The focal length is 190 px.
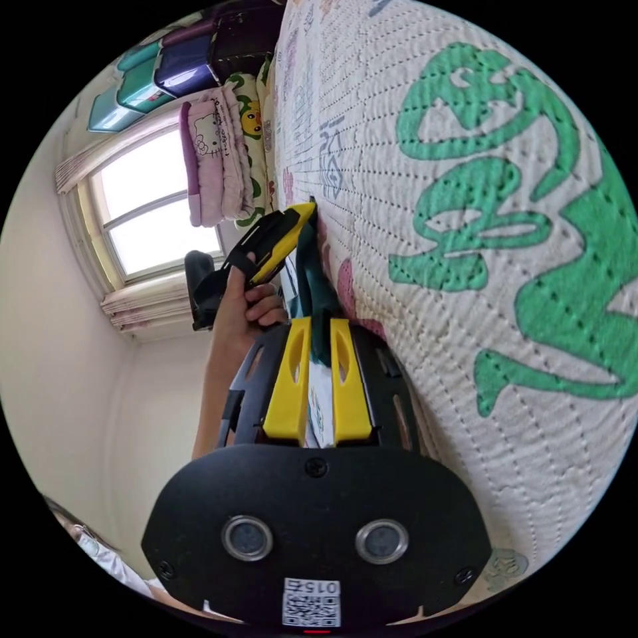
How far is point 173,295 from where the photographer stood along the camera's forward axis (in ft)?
5.251

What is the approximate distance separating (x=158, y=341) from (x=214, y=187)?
215.6 cm

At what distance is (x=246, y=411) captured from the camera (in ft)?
0.213

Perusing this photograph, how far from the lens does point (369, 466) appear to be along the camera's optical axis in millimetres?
44

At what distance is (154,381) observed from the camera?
159.5 centimetres

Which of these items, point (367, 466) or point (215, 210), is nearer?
point (367, 466)

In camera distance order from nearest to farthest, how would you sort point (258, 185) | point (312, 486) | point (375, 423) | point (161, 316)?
point (312, 486) → point (375, 423) → point (258, 185) → point (161, 316)

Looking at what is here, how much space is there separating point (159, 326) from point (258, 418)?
256.0 centimetres

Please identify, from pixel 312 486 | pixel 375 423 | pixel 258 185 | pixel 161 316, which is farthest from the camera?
pixel 161 316

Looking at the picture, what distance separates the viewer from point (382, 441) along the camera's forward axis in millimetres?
55

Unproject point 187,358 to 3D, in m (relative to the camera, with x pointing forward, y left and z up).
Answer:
(1.863, 1.515, -0.405)

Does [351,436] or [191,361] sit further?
[191,361]

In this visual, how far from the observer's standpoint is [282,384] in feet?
0.246

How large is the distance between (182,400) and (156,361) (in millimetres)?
666

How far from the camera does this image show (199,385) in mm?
1705

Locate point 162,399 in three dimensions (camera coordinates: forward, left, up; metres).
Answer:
(1.498, 1.644, -0.800)

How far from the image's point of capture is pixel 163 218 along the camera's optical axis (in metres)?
1.284

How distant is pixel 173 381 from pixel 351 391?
2.323m

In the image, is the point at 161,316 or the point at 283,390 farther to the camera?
the point at 161,316

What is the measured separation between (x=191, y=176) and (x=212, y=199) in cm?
17.8

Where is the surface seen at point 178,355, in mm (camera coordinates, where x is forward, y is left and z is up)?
(1860, 1648, -381)

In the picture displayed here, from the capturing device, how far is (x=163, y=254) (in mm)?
1520

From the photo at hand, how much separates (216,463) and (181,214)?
2.105 metres
